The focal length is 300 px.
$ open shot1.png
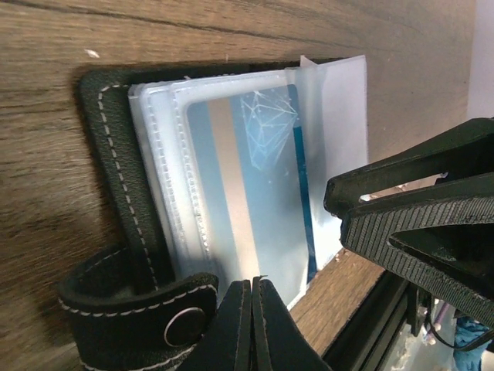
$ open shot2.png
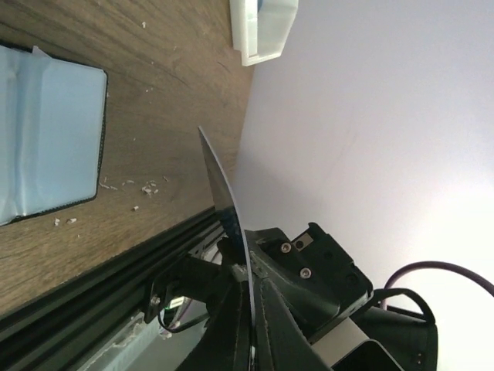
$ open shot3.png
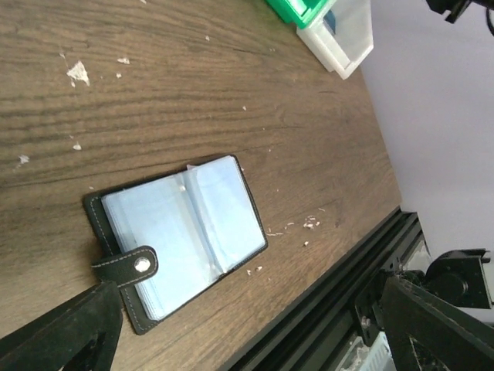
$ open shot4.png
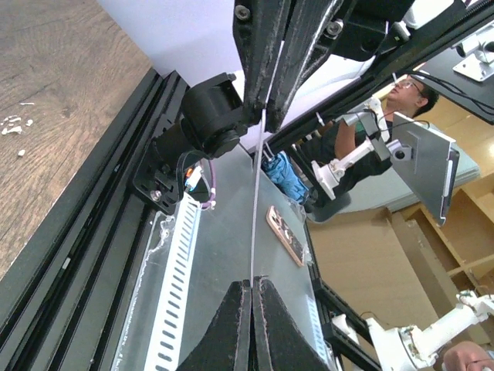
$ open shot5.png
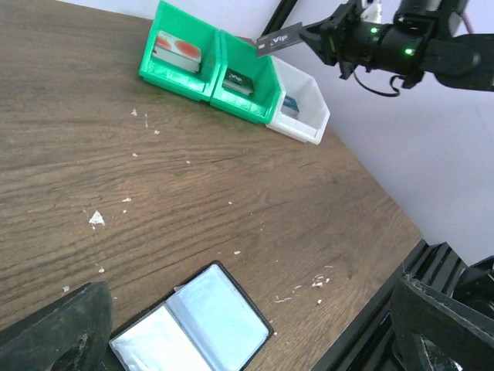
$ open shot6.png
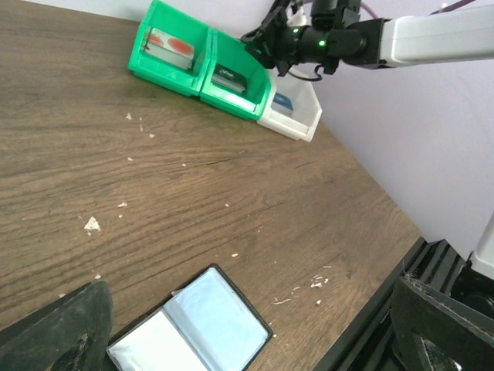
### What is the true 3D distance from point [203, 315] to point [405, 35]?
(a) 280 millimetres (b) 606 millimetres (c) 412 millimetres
c

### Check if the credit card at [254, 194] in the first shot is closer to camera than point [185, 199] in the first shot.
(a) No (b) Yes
a

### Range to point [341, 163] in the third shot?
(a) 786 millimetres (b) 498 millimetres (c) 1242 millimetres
b

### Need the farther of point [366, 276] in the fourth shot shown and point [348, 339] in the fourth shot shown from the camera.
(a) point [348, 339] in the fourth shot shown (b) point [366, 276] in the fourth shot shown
b

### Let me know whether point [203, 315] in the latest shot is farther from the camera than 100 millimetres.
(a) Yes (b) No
a

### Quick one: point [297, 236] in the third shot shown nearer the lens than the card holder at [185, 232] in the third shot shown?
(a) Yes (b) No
b

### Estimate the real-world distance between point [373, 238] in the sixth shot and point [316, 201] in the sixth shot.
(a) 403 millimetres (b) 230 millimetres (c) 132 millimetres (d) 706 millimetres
c

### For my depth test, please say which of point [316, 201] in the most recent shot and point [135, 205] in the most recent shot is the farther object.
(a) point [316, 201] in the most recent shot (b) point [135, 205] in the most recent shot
a

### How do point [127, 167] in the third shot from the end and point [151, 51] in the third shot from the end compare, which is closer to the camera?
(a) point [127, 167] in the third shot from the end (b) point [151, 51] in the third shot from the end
a

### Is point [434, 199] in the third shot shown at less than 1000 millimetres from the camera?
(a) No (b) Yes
b

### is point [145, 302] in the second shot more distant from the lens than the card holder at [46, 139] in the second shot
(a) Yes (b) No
a

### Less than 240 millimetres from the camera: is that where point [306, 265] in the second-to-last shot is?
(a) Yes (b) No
b

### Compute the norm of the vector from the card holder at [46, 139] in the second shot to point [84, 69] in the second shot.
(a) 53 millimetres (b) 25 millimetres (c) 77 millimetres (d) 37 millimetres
a

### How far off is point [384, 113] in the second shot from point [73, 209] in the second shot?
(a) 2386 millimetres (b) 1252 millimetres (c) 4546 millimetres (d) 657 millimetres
d

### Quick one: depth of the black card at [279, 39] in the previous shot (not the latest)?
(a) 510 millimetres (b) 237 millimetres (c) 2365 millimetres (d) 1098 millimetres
a

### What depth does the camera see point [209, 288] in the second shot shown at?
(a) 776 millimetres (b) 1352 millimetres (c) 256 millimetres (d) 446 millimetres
d

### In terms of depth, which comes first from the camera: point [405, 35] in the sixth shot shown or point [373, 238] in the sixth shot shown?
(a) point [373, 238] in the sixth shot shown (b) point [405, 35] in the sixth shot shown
b

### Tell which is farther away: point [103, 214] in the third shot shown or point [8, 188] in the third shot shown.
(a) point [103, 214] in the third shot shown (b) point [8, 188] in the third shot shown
a

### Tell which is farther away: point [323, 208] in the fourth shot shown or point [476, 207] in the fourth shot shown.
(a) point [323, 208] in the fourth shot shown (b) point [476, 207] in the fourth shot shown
b

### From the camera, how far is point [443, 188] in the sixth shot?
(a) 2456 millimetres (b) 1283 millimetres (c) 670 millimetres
c

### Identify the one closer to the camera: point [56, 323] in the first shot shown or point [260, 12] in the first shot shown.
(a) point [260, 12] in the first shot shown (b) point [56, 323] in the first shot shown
b

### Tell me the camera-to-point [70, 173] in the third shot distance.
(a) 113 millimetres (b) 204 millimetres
b

